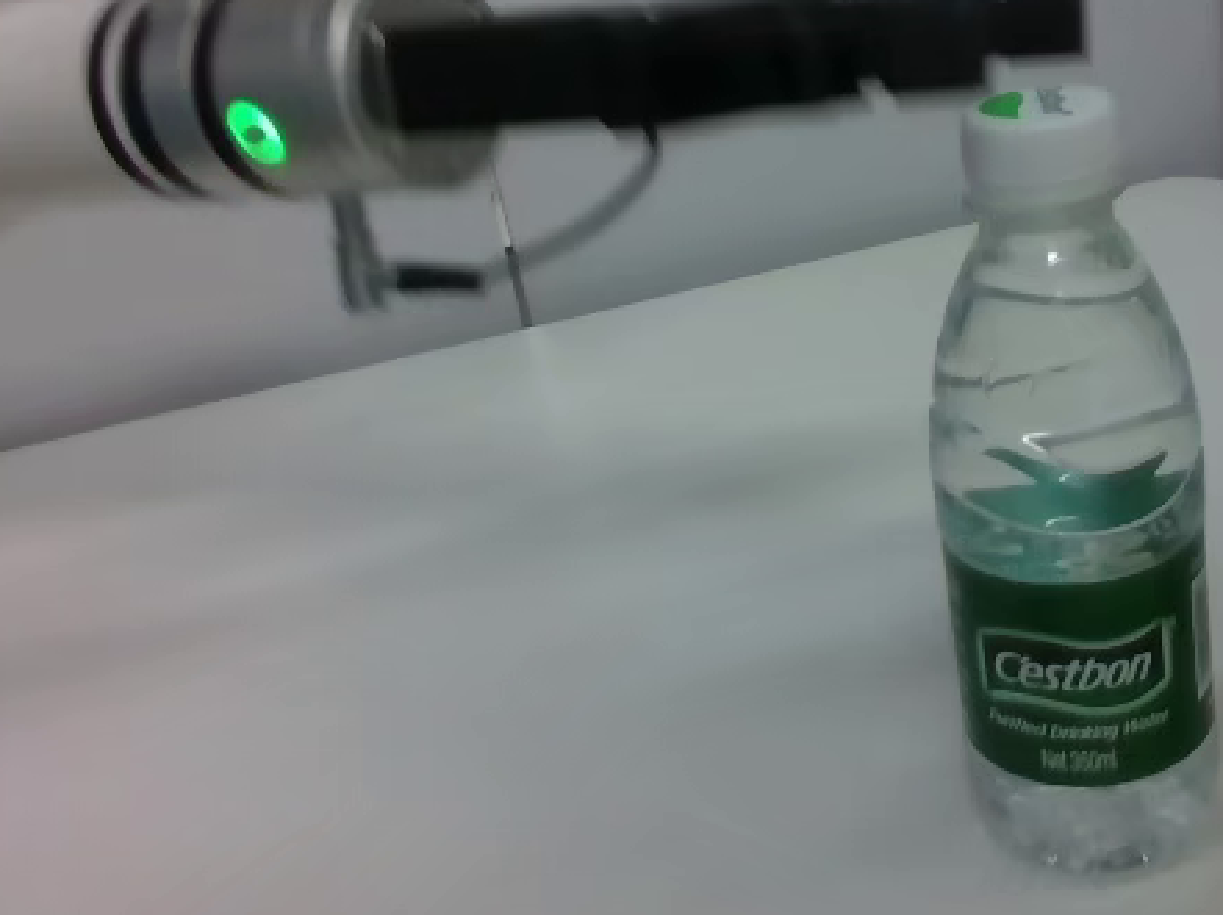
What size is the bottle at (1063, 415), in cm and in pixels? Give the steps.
Real size ≈ 17.7 cm
Edge pixels: (1042, 92), (1094, 872)
Size in the image = sqrt((1094 - 1042)^2 + (872 - 92)^2) = 782 px
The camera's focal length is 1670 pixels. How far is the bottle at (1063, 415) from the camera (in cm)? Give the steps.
Distance = focal length * real size / size in the image = 1670 * 17.7 / 782 = 37.8 cm
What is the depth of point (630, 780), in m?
0.45
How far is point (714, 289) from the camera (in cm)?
78.5
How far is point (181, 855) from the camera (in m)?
0.45
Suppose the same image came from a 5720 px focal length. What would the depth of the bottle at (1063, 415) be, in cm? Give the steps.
Distance = focal length * real size / size in the image = 5720 * 17.7 / 782 = 129.5 cm
